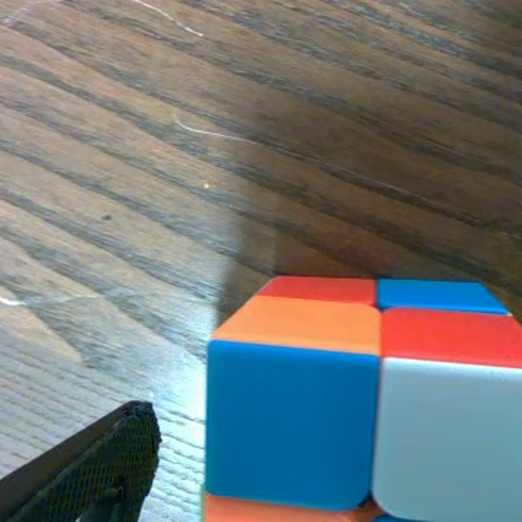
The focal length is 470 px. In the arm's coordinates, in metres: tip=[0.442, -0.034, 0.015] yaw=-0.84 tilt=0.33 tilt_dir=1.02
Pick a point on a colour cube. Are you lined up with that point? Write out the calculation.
Colour cube: at (387, 390)
Spot straight below the gripper: (320, 428)
Gap right in the picture ~ 0.012 m
Gap up in the picture ~ 0.020 m
Picture right, in the arm's axes = (cos(yaw), sin(yaw)) = (cos(-0.84), sin(-0.84)) = (0.667, -0.745)
Picture up, in the arm's axes = (-sin(yaw), cos(yaw)) = (0.745, 0.667)
Move = gap right * picture right + gap up * picture up = 0.012 * (0.667, -0.745) + 0.020 * (0.745, 0.667) = (0.023, 0.004) m
Target = tip + move = (0.442, -0.034) + (0.023, 0.004) = (0.465, -0.030) m
Length of the move = sqrt(0.023**2 + 0.004**2) = 0.023 m
Lined up (within 0.02 m)? 0.023 >= 0.02, so no
